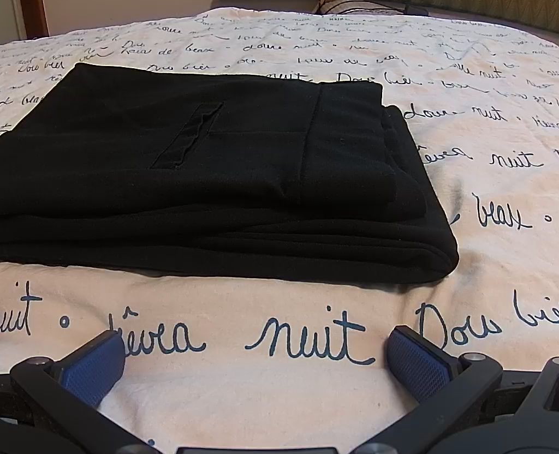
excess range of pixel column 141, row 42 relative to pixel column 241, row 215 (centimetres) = 29
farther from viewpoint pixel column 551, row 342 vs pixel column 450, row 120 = pixel column 450, row 120
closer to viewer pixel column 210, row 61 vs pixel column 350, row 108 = pixel column 350, row 108
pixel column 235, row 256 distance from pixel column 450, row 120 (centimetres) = 20
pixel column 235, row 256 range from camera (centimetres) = 16
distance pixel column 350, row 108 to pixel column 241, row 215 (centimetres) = 13
